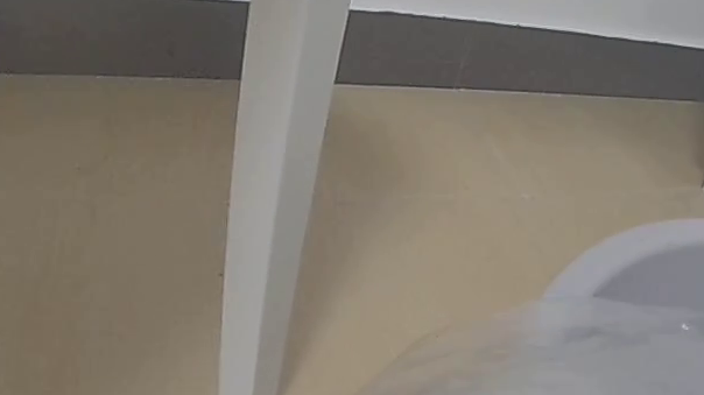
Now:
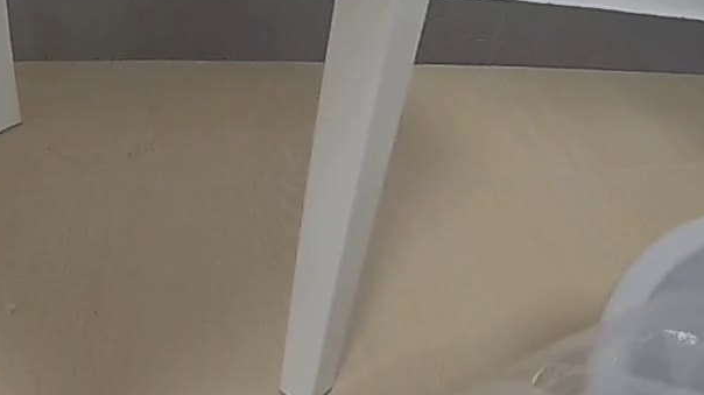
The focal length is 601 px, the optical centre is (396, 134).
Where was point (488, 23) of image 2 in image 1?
[455, 45]
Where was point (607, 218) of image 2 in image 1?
[573, 242]
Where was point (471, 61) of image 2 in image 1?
[437, 83]
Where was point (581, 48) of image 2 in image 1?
[550, 71]
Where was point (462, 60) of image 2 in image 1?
[427, 82]
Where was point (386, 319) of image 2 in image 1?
[336, 343]
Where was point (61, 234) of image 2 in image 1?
[3, 248]
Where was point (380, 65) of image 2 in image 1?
[299, 56]
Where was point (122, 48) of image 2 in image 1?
[81, 63]
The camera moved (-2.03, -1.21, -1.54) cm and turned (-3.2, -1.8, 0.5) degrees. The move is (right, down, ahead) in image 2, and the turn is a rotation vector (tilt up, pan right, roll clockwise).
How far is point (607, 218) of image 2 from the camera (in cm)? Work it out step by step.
Same point in image 1: (573, 242)
Lens distortion: too large to triangulate
Depth ≈ 56.8 cm
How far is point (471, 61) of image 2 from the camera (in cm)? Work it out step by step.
Same point in image 1: (437, 83)
Lens distortion: small
Without the rotation = (437, 83) rotated by (3.2, 1.8, -0.5) degrees = (456, 48)
Shift in x = 456 - 471 = -15 px
Pixels from centre = 456 - 396 = 60 px
Depth = (focal length · move right - pixels from centre · move ahead) / shift = (601 · (-2.03) - 60 · (-1.54)) / (-15) = (-1220.03 - (-92.4)) / (-15) = -1127.63 / (-15) = 75.2 cm
